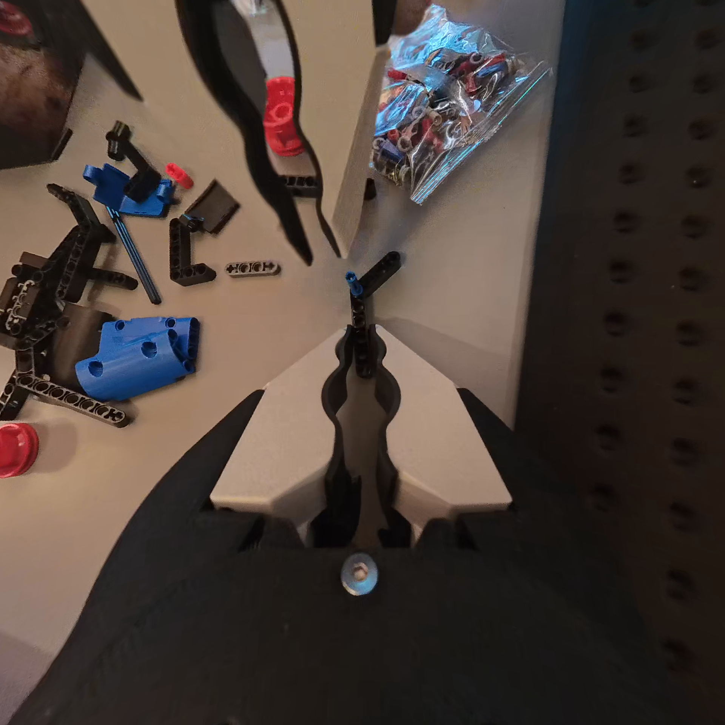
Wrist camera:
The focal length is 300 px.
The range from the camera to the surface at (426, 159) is 15.9 cm.
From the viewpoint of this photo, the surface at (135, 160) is 18.5 cm away.
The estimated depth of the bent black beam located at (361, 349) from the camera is 14.8 cm.
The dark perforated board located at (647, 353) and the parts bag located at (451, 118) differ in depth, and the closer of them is the dark perforated board.
